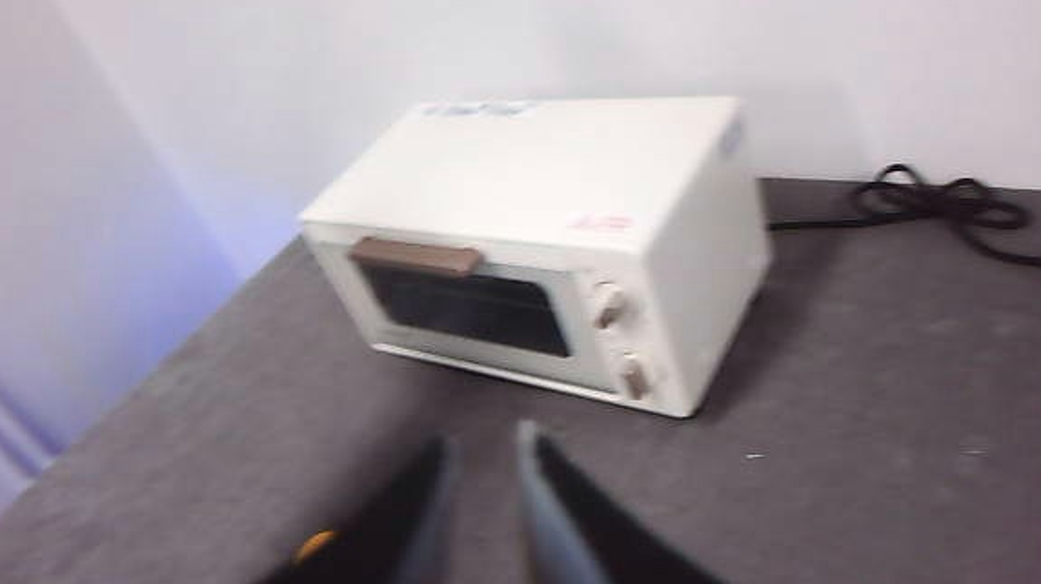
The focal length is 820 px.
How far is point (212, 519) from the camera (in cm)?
78.7
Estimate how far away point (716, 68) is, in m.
0.838
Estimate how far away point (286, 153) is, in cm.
132.7
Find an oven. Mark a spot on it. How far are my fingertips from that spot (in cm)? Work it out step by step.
Where the fingertips would meet: at (492, 454), depth ≈ 13.4 cm
Oven: at (543, 244), depth ≈ 60.3 cm
Ahead = object depth − fingertip depth = 60.3 − 13.4 = 46.9 cm
Right of the fingertips ≈ 3.7 cm
Down from the fingertips ≈ -6.4 cm
Total distance = √(ahead² + right² + down²) = √(46.9² + 3.7² + (-6.4)²) = 47.5 cm
